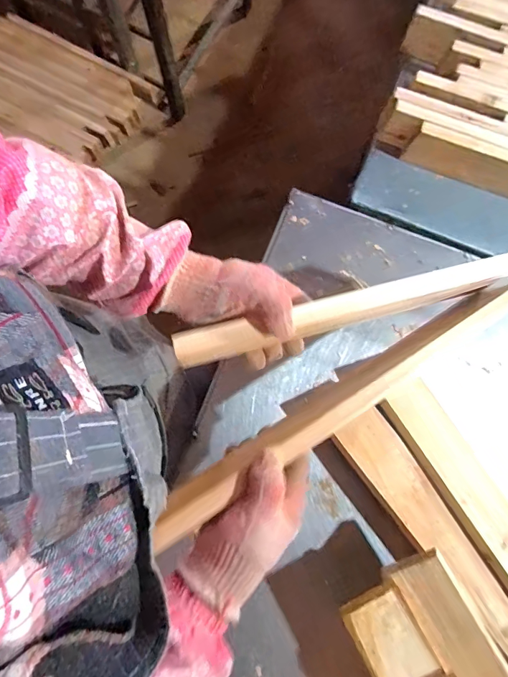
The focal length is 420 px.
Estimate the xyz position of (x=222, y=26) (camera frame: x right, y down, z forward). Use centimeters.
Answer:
(-11.5, -112.3, 142.6)

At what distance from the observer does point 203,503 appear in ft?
1.221

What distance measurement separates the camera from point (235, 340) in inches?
14.70

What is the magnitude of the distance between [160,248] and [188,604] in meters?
0.291

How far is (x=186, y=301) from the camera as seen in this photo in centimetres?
37.1

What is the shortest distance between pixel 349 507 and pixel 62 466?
45.3 centimetres

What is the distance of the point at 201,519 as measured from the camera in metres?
0.367

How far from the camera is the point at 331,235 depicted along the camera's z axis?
1.942 ft

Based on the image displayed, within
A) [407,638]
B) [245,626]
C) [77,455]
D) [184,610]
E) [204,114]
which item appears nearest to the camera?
[77,455]

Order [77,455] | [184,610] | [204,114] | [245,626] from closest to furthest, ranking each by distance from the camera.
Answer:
[77,455], [184,610], [245,626], [204,114]

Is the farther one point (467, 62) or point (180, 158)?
point (180, 158)

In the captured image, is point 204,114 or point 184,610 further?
point 204,114

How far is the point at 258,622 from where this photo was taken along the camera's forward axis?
1.840 ft

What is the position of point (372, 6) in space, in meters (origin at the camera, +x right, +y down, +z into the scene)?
(0.459, -1.289, 1.543)

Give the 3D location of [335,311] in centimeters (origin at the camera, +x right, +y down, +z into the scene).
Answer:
(7.4, -2.5, 37.7)

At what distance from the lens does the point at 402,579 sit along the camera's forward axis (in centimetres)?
47.1

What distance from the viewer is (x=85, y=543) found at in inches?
8.06

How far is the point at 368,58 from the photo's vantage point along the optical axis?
4.764ft

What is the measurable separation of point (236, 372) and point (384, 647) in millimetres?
337

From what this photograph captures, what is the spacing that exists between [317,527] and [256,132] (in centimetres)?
130.4

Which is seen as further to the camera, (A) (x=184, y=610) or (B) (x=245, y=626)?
(B) (x=245, y=626)

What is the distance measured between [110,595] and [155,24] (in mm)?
1280

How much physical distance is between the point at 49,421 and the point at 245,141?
4.696ft
